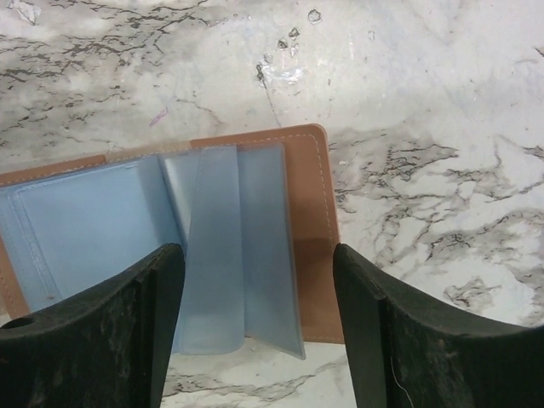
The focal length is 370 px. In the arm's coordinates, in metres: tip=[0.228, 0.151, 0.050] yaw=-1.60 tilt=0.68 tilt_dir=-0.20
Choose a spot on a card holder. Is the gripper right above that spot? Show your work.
Card holder: at (83, 220)
Spot straight below the gripper: (256, 250)
Offset right in the picture: about -0.074 m
Offset up in the picture: about 0.011 m
Picture right, in the arm's axes = (cos(yaw), sin(yaw)) = (cos(-1.60), sin(-1.60)) = (-0.029, -1.000)
Picture up, in the arm's axes = (-sin(yaw), cos(yaw)) = (1.000, -0.029)
Move = offset right * picture right + offset up * picture up = -0.074 * (-0.029, -1.000) + 0.011 * (1.000, -0.029) = (0.013, 0.074) m
Goal = tip + move = (0.228, 0.151) + (0.013, 0.074) = (0.241, 0.225) m
Distance to move = sqrt(0.013^2 + 0.074^2) = 0.075 m
Lined up (within 0.02 m)? 0.075 >= 0.02, so no
